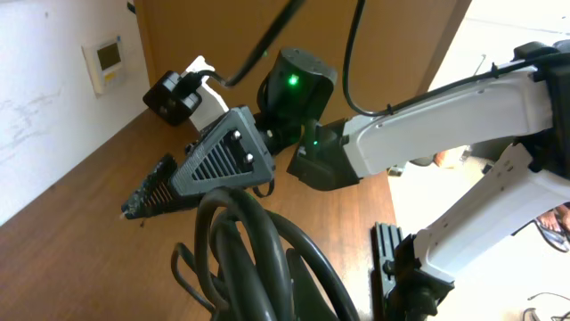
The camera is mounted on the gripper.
Guess how far point column 520, row 222 is from the lens. Use a full sentence.
Seen from the camera, point column 520, row 222 lies at a depth of 31.9 cm.
Taking point column 437, row 264 as the reference, how far behind it is point column 116, row 203 in depth? Use a full sentence.
Taking point column 437, row 264 as the reference, point column 116, row 203 is farther away by 25.1 cm.
For point column 33, row 86 and point column 95, row 161, which is farther from the camera? Use a full sentence.
Of point column 33, row 86 and point column 95, row 161, the one farther from the camera is point column 95, row 161.
Depth check: is point column 105, row 213 in front of point column 115, row 96 from the camera's point of view? Write 1 for yes and 0 for no.
1
Please determine how far apart point column 105, row 213 and point column 33, row 86 are. Use a full sentence.
Point column 33, row 86 lies at a distance from point column 105, row 213 of about 28.8 cm.
Estimate, in the real 3D scene, the distance from point column 437, row 264 to point column 115, row 96. Use a full sentence.
Point column 437, row 264 and point column 115, row 96 are 85.9 cm apart.
